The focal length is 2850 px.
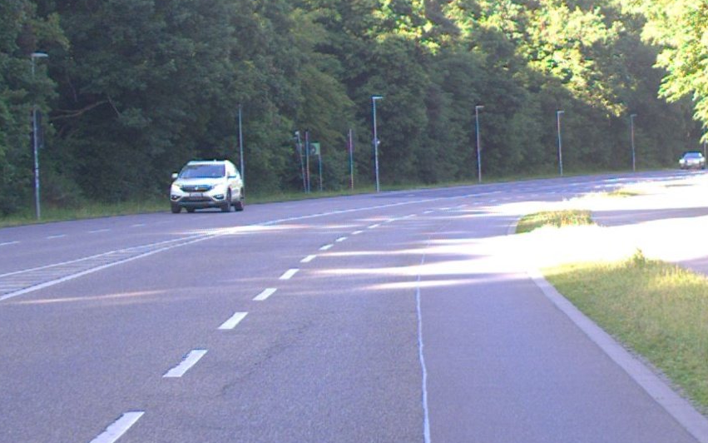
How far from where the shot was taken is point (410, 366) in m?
21.3

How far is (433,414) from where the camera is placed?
17322mm

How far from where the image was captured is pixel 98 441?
15.7 metres

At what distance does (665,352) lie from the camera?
22872 millimetres

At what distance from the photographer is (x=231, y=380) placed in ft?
65.3

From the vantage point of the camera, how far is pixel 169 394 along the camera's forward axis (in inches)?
749

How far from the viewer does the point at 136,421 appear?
1692 cm
